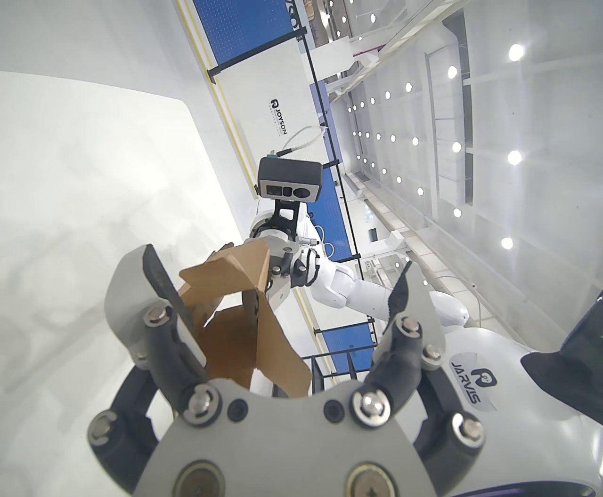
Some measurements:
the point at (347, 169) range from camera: 22.4 feet
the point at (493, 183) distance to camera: 11.3 feet
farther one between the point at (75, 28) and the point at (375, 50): the point at (375, 50)
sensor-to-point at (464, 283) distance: 14.9 feet
